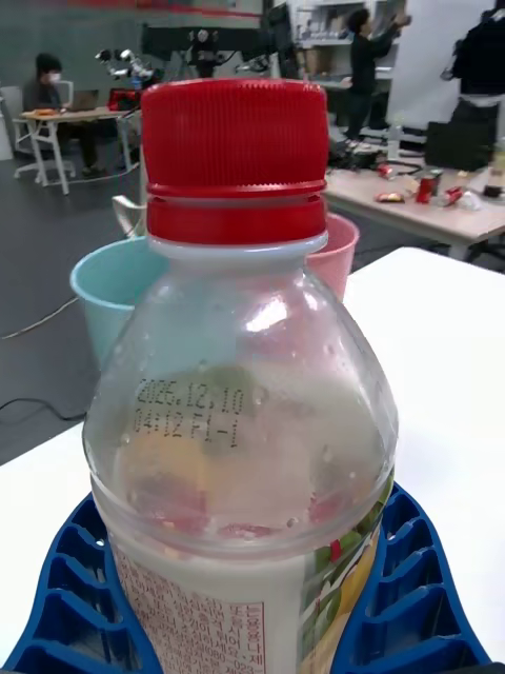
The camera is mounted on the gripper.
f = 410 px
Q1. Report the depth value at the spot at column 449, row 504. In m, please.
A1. 0.427

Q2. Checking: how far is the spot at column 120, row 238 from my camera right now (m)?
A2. 3.360

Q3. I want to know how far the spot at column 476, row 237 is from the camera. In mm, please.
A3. 1366

